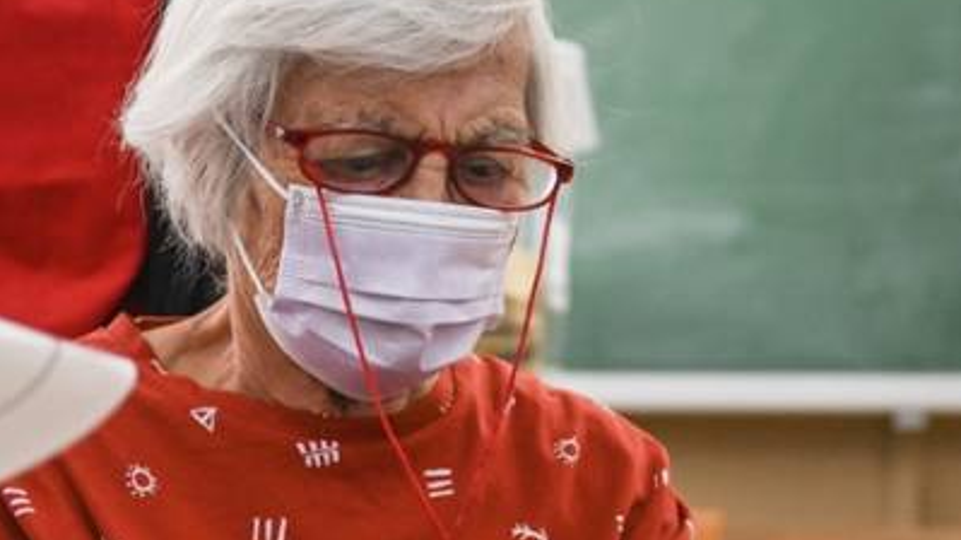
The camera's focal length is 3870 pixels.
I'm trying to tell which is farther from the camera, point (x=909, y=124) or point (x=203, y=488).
From the camera's viewpoint, the farther of point (x=909, y=124) and point (x=203, y=488) is point (x=909, y=124).

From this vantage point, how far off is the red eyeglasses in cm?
The z-distance from the camera to the red eyeglasses is 199 centimetres.

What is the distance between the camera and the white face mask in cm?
The camera sees the white face mask at a depth of 196 centimetres.

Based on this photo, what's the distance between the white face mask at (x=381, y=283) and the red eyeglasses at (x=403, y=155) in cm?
The vector from the white face mask at (x=381, y=283) to the red eyeglasses at (x=403, y=155) has a length of 7 centimetres.

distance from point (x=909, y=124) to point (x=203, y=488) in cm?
Taking depth into account, point (x=909, y=124) and point (x=203, y=488) are 296 centimetres apart.

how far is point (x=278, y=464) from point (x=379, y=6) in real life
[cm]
The distance from point (x=379, y=6) to point (x=278, y=464) is 24 centimetres.

